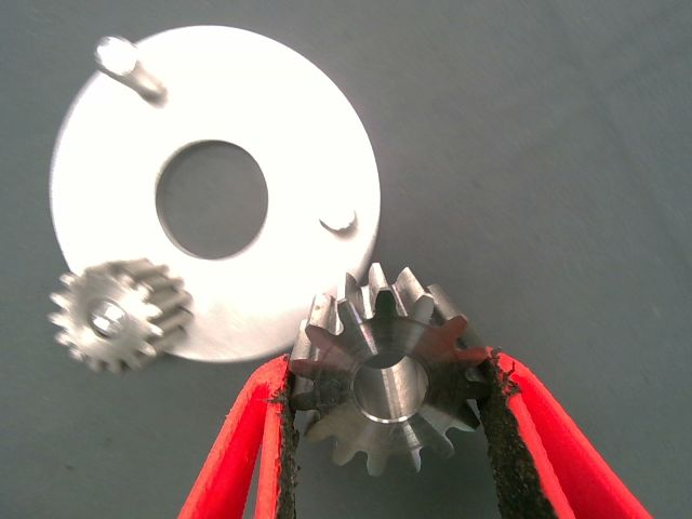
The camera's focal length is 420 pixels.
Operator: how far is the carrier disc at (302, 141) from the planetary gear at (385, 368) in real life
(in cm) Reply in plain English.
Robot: About 11.6 centimetres apart.
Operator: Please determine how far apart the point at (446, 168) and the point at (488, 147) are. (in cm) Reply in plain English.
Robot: The distance is about 1.9 centimetres.
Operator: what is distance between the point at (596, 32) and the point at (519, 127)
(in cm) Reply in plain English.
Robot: They're about 4.8 centimetres apart.
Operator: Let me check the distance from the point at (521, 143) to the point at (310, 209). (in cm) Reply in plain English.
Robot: The distance is about 9.2 centimetres.
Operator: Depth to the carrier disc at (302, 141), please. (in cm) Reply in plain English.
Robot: Roughly 17.2 centimetres from the viewpoint.
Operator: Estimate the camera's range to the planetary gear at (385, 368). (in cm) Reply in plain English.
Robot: That's 8.6 centimetres.
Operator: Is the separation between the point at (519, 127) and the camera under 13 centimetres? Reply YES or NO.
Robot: NO
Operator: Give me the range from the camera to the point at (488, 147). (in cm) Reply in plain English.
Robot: Somewhere near 17.4 centimetres.
